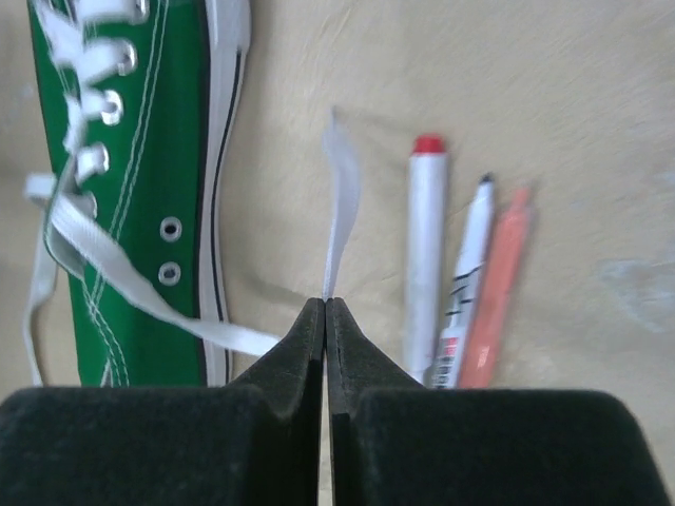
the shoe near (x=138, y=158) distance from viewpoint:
6 in
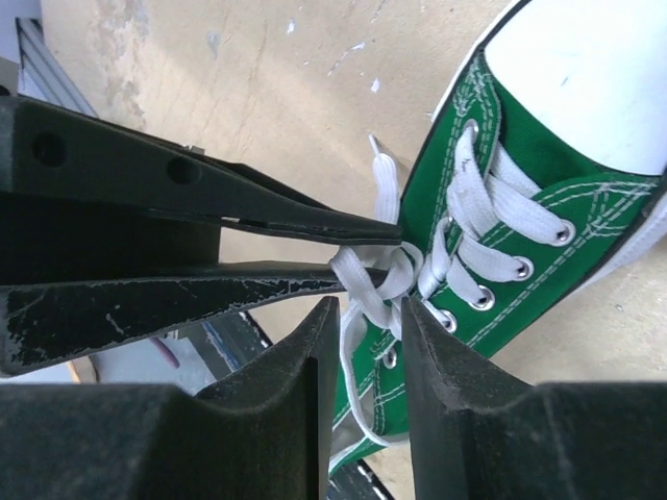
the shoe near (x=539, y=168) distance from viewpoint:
5 in
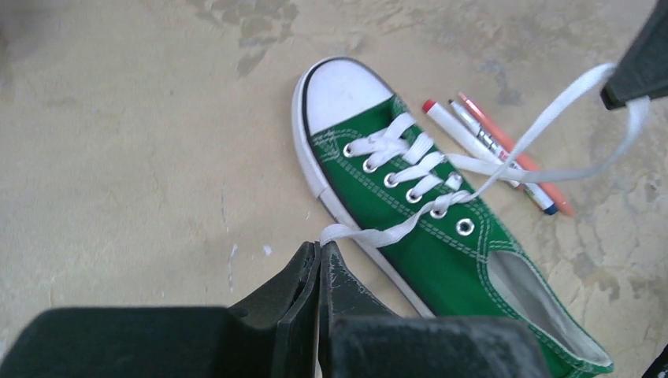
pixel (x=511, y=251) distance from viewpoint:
8 in
